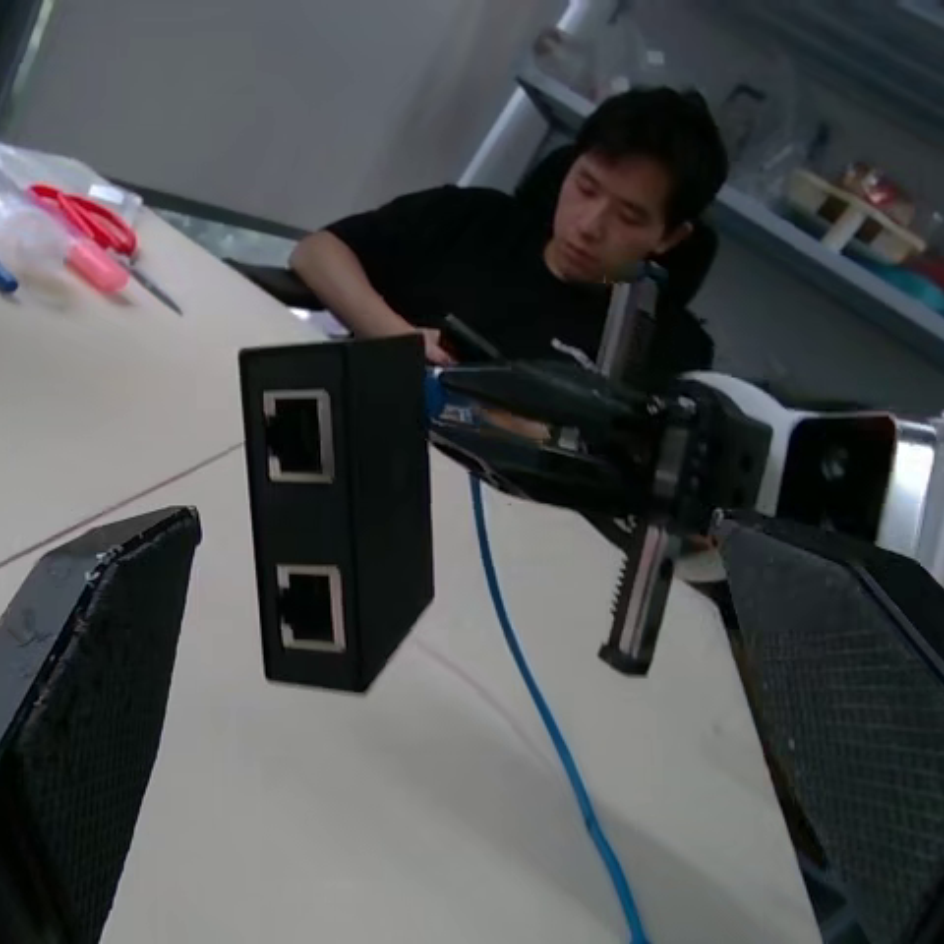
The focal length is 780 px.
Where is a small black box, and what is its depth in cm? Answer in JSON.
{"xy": [335, 412], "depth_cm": 12.1}
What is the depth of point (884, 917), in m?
0.067
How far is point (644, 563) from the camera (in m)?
0.204
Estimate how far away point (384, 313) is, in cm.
100.4
